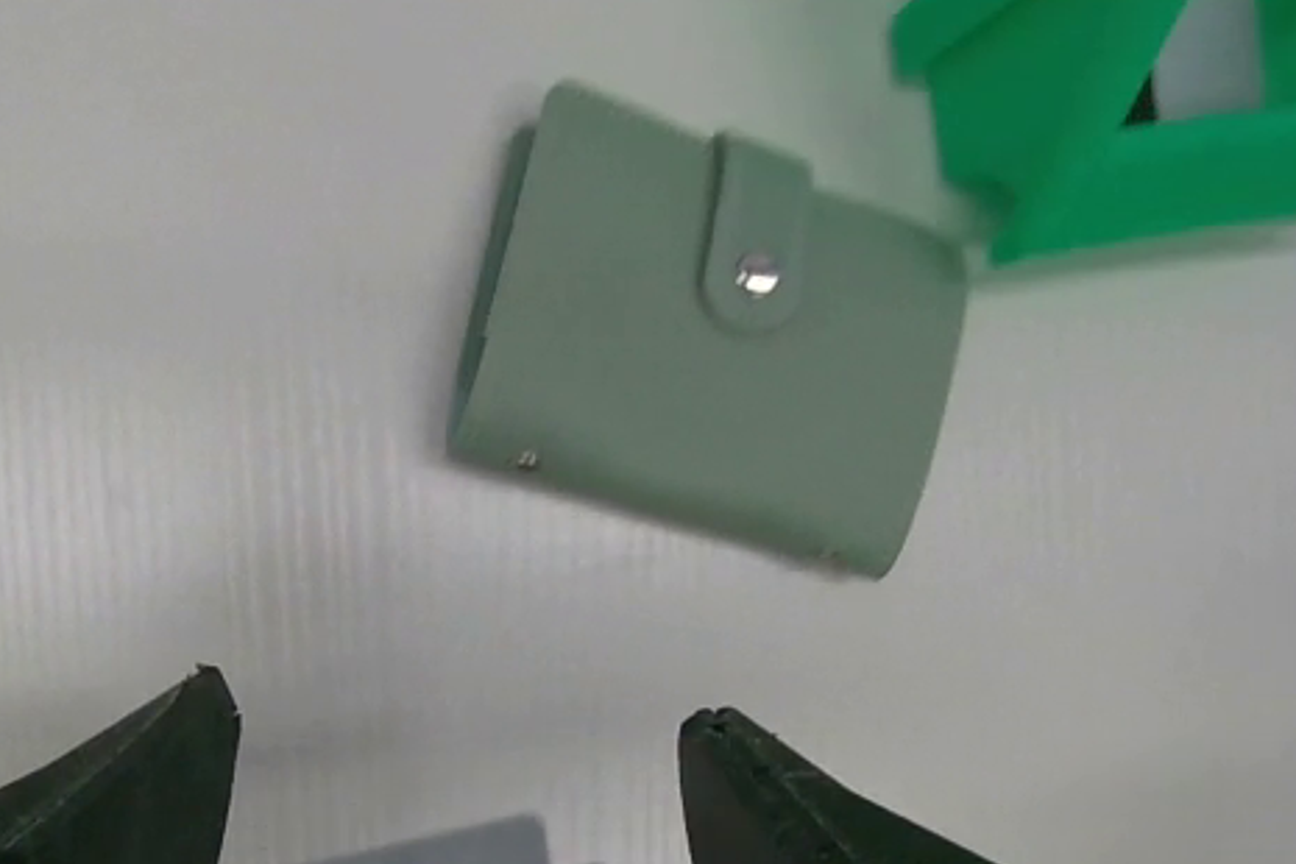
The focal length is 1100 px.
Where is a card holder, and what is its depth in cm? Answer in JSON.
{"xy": [709, 344], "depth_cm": 23.1}
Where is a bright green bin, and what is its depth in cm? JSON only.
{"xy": [1038, 23], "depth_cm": 21.6}
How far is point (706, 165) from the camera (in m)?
0.230
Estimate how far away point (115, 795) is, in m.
0.109
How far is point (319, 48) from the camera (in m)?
0.224
